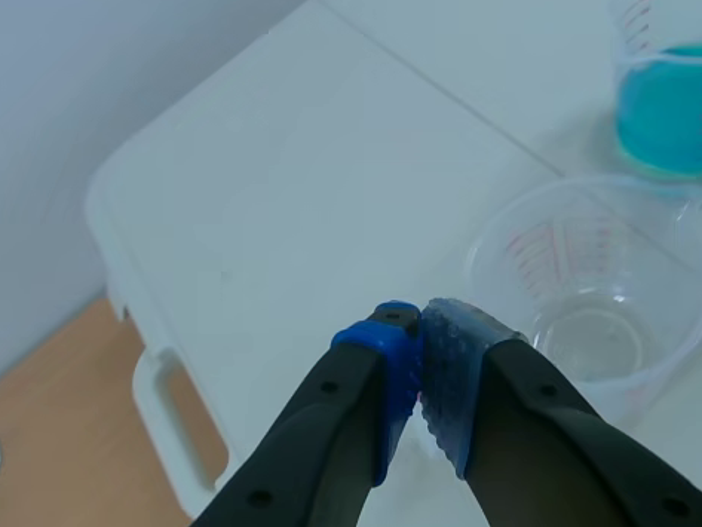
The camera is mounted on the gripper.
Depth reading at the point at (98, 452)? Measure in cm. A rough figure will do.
Approximately 63 centimeters.

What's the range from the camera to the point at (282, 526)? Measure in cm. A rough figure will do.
The camera is 6 centimeters from the point at (282, 526).

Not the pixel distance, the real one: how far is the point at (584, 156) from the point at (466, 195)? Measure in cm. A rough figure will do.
About 7 centimeters.

